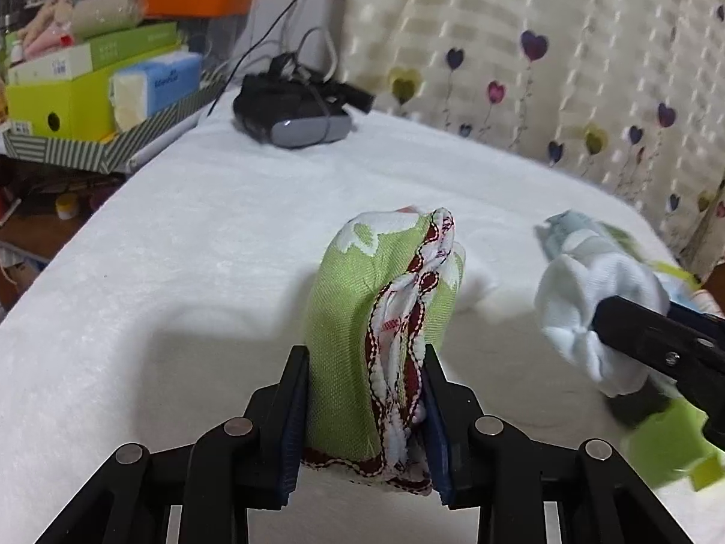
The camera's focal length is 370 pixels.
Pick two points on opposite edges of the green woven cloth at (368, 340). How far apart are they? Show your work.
True size ≈ 3.7 cm
Opposite edges: (305, 331), (424, 349)
Size in pixels = √((424 - 305)² + (349 - 331)²) = 120 px
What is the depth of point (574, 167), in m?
0.749
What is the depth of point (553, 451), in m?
0.069
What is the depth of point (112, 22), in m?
0.376
